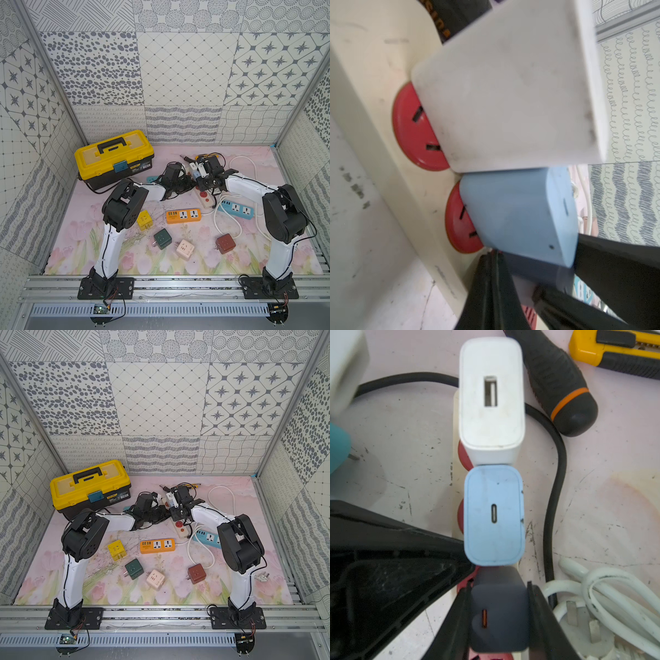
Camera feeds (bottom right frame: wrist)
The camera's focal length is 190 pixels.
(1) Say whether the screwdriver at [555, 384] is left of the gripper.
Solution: no
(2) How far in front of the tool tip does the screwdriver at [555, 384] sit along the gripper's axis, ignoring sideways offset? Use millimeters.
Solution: 98
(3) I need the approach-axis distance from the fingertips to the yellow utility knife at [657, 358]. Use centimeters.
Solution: 12.4
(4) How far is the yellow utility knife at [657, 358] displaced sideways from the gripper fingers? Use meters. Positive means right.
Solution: +0.134
